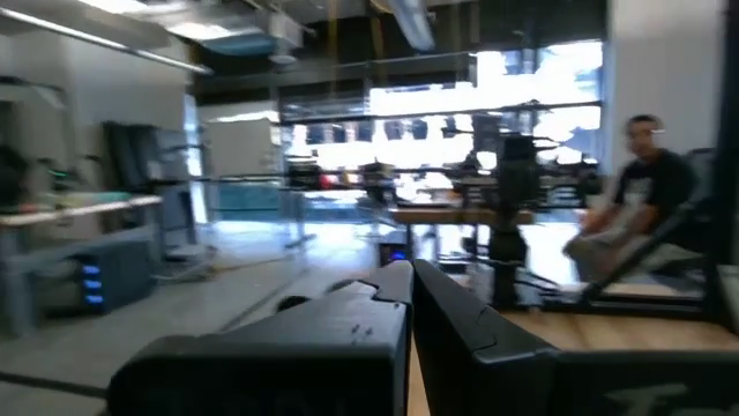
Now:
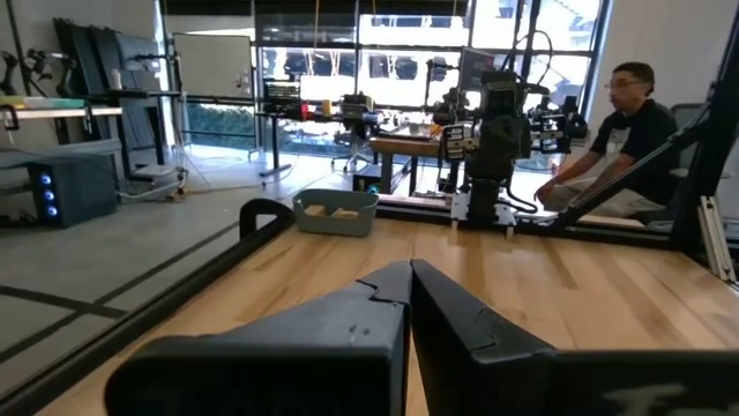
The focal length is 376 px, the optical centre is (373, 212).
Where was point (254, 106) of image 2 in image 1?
[278, 181]
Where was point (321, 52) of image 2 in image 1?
[338, 124]
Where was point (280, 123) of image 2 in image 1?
[302, 194]
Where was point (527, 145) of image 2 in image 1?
moved
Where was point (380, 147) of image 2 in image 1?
[402, 217]
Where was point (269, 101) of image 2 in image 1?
[291, 175]
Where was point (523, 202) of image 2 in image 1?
[544, 280]
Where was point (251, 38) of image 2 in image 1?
[272, 120]
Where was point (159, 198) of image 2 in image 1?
[192, 277]
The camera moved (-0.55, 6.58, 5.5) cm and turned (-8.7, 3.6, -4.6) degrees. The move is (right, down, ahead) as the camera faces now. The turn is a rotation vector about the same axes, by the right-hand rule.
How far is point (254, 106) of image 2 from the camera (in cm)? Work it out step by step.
In image 1: (278, 181)
Lens distortion: small
Without the rotation = (278, 181) rotated by (8.7, -3.6, 4.6) degrees = (255, 112)
Parallax in y = 112 - 106 = 6 px, too small to triangulate
Estimated depth ≈ 459.4 cm
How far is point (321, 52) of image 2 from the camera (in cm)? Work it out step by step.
In image 1: (338, 124)
Lens distortion: small
Without the rotation = (338, 124) rotated by (8.7, -3.6, 4.6) degrees = (322, 56)
Parallax in y = 56 - 52 = 4 px, too small to triangulate
Estimated depth ≈ 447.3 cm
